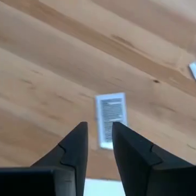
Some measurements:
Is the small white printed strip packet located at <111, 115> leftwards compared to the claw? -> nope
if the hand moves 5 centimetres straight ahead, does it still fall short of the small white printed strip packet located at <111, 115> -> yep
